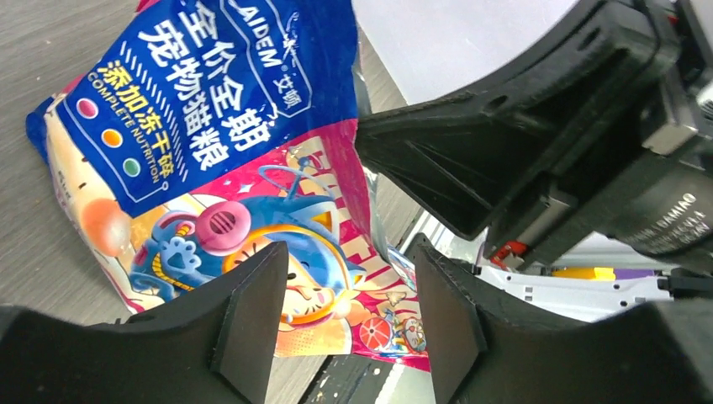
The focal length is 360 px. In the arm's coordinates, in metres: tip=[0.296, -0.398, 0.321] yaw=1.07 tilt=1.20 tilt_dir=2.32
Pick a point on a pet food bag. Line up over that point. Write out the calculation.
Pet food bag: at (194, 138)
Where the gripper would land: (167, 267)
Error right in the image ≈ -0.040 m, ignoring height (the point only appears right of the landing spot because of the viewpoint)
Error up in the image ≈ 0.067 m
Image right, in the arm's axes = (cos(yaw), sin(yaw)) = (cos(1.07), sin(1.07)) = (0.480, 0.877)
Image up, in the arm's axes = (-sin(yaw), cos(yaw)) = (-0.877, 0.480)
Move = error right * image right + error up * image up = -0.040 * (0.480, 0.877) + 0.067 * (-0.877, 0.480) = (-0.078, -0.003) m
Goal = tip + move = (0.296, -0.398) + (-0.078, -0.003) = (0.218, -0.401) m
Length of the move = sqrt((-0.078)^2 + (-0.003)^2) = 0.078 m
Already lined up (within 0.02 m)? 0.078 >= 0.02, so no
